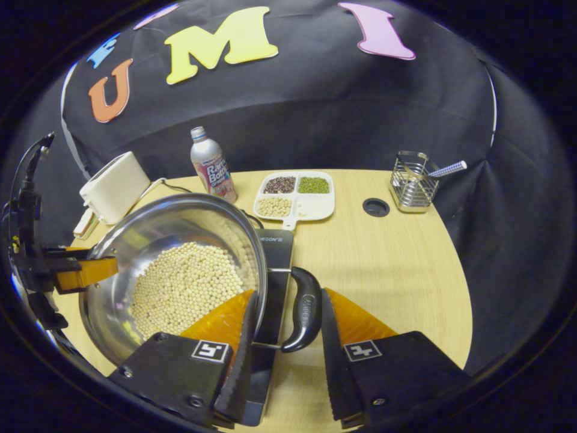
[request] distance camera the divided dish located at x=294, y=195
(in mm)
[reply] 389 mm.
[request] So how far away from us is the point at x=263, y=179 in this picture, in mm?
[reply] 472 mm.
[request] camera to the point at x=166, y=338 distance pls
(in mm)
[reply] 61 mm.
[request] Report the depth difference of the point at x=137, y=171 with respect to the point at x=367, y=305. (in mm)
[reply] 269 mm.
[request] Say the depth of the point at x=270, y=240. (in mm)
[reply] 266 mm.
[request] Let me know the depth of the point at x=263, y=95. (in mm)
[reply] 420 mm.
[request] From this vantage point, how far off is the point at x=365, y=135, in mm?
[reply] 474 mm.
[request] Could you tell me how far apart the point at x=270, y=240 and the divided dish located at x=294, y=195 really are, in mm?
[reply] 154 mm.
